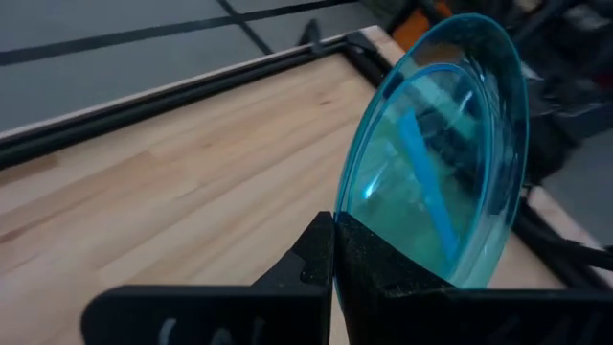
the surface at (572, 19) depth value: 0.319 meters
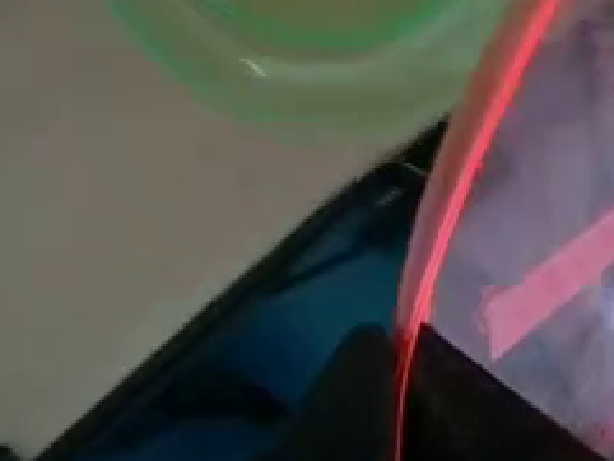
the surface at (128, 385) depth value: 0.392 meters
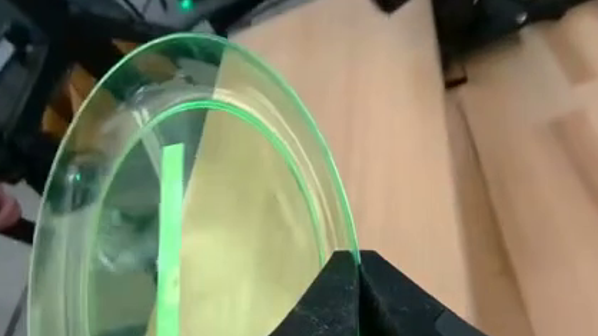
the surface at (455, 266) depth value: 0.210 meters
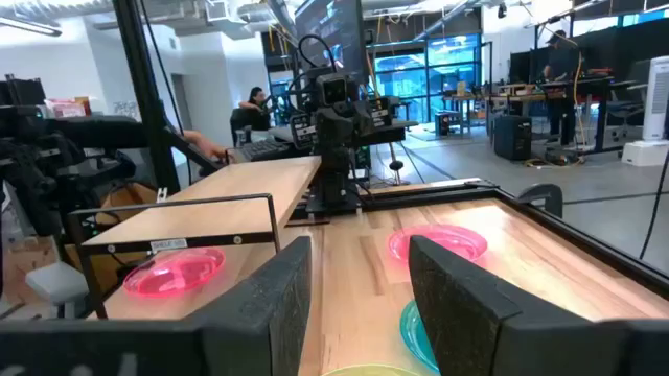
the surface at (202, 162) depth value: 0.735 meters
